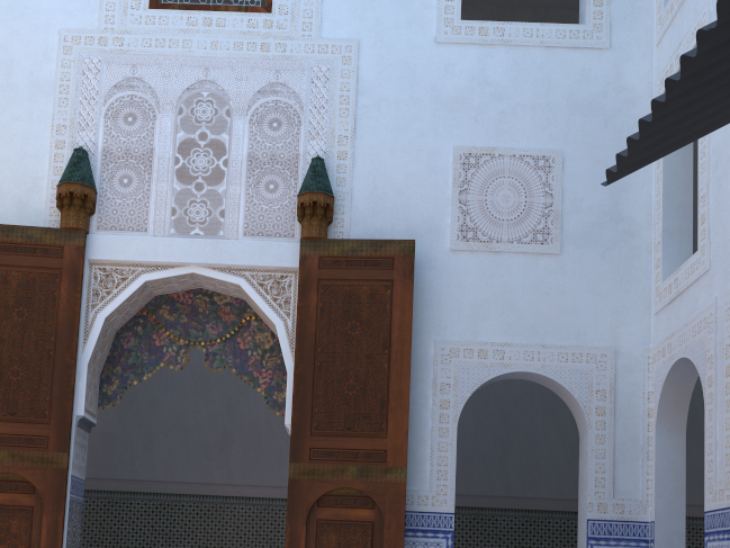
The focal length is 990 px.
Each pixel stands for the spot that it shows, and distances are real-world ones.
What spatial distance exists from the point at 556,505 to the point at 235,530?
2.33 metres

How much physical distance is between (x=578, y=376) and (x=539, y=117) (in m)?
1.37

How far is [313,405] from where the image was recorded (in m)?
4.79

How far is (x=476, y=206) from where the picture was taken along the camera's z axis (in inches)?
205

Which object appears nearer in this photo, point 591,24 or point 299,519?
point 299,519

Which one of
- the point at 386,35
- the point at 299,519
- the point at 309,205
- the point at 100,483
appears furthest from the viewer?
the point at 100,483

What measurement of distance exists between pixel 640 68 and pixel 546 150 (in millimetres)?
668

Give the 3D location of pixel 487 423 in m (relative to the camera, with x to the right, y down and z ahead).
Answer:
(0.90, 1.08, 7.17)

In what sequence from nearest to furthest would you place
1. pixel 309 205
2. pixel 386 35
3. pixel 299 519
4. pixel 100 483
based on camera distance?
1. pixel 299 519
2. pixel 309 205
3. pixel 386 35
4. pixel 100 483

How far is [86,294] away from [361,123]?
1.67 meters

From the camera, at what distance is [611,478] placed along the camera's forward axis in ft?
15.7

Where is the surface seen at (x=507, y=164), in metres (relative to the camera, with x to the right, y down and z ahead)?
(0.73, -0.54, 5.27)

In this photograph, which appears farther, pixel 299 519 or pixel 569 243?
pixel 569 243

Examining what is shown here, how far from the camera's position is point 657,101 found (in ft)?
9.19

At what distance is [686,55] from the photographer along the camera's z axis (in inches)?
102

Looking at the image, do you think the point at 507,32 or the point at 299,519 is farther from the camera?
the point at 507,32

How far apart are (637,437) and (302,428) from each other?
1.66 meters

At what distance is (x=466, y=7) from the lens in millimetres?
8153

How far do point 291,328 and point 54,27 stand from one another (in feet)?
6.70

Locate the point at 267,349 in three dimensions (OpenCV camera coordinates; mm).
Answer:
(-520, 397, 5244)

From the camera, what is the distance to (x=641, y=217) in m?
5.21

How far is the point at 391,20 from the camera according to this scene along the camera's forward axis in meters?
5.50

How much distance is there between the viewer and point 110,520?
6873 mm
